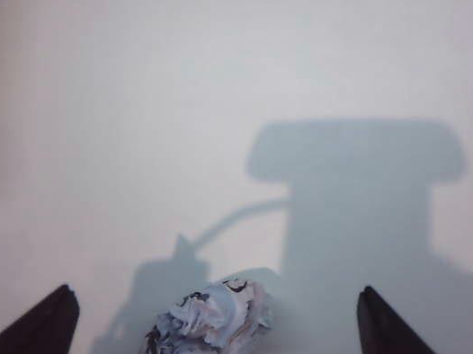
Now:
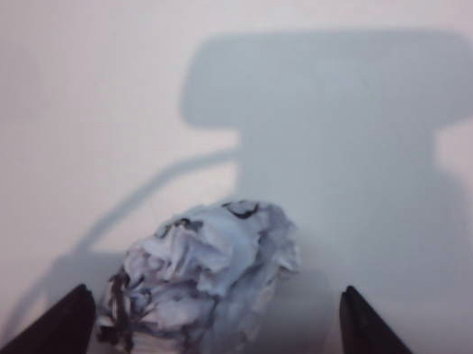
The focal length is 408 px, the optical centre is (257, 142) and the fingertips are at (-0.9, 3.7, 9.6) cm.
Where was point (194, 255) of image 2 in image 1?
[203, 317]
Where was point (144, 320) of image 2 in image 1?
out of view
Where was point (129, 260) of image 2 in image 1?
[159, 321]
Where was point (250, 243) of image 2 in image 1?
[241, 308]
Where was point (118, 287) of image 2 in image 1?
[152, 340]
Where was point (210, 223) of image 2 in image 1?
[214, 295]
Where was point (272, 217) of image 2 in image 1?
[255, 291]
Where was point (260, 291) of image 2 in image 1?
[247, 343]
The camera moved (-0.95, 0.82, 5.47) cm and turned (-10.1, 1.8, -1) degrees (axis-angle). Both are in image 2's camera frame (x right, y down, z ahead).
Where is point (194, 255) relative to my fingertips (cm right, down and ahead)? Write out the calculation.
Match in image 1: (203, 317)
Lens distortion: small
Without the rotation = (203, 317) rotated by (10.1, -1.8, 1) degrees = (191, 237)
Disparity in y = 237 - 255 = -18 px
Pixels from centre = 237 - 142 = 95 px
Depth = (focal length · move down - pixels from centre · move ahead) / disparity = (408 · 0.82 - 95 · 5.47) / (-18) = (334.56 - 519.65) / (-18) = -185.09 / (-18) = 10.3 cm
Right of the camera = (x - centre x) · depth / focal length = (194 - 257) · 10.3 / 408 = -1.6 cm
Down from the camera = (y - centre y) · depth / focal length = (255 - 142) · 10.3 / 408 = 2.9 cm
From the fingertips = (right, down, depth) - fingertips = (-1.6, 2.9, 10.3) - (-0.9, 3.7, 9.6) = (-0.7, -0.8, 0.7) cm
Between the fingers? maybe
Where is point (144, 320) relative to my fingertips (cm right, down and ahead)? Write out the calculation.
Match in image 1: out of view, so can't triangulate
Depth by eye ≈ 9.5 cm
Right of the camera = (x - centre x) · depth / focal length = (144 - 257) · 9.5 / 408 = -2.6 cm
Down from the camera = (y - centre y) · depth / focal length = (320 - 142) · 9.5 / 408 = 4.1 cm
From the fingertips = (right, down, depth) - fingertips = (-2.6, 4.1, 9.5) - (-0.9, 3.7, 9.6) = (-1.7, 0.4, -0.1) cm
Between the fingers? yes
